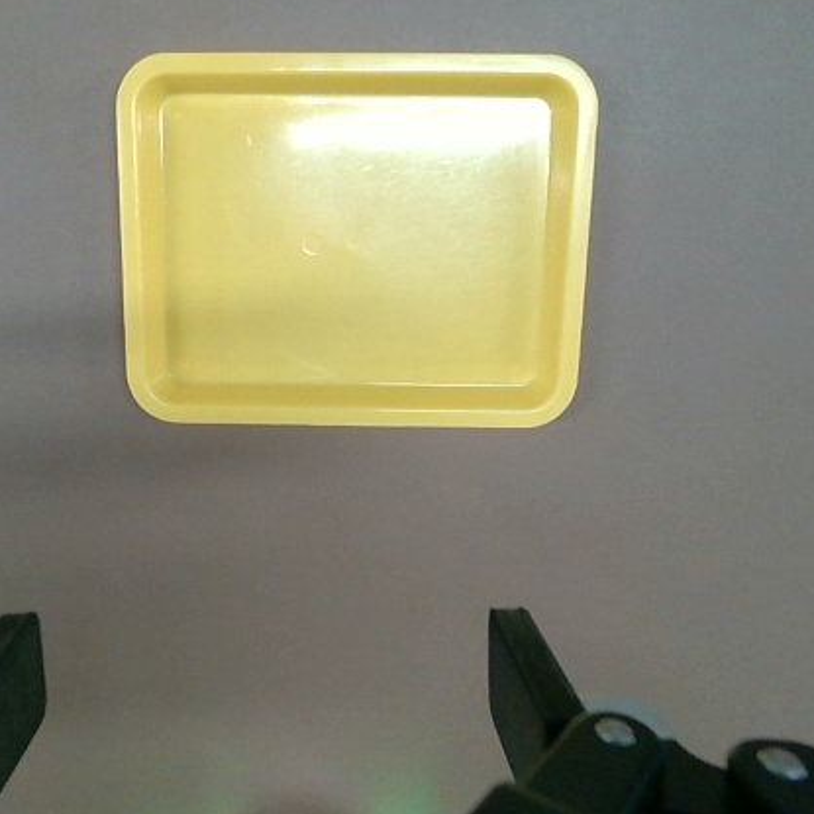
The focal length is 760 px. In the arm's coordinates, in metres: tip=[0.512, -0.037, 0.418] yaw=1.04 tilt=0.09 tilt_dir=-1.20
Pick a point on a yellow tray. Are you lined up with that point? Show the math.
Yellow tray: at (356, 240)
Spot straight below the gripper: (326, 325)
Offset right in the picture ≈ 0.022 m
Offset up in the picture ≈ 0.063 m
Picture right, in the arm's axes = (cos(yaw), sin(yaw)) = (cos(1.04), sin(1.04)) = (0.506, 0.862)
Picture up, in the arm's axes = (-sin(yaw), cos(yaw)) = (-0.862, 0.506)
Move = offset right × picture right + offset up × picture up = 0.022 × (0.506, 0.862) + 0.063 × (-0.862, 0.506) = (-0.043, 0.051) m
Goal = tip + move = (0.512, -0.037) + (-0.043, 0.051) = (0.469, 0.014) m
Length of the move = √((-0.043)² + 0.051²) = 0.067 m
Lined up (within 0.02 m)? 0.067 ≥ 0.02, so no
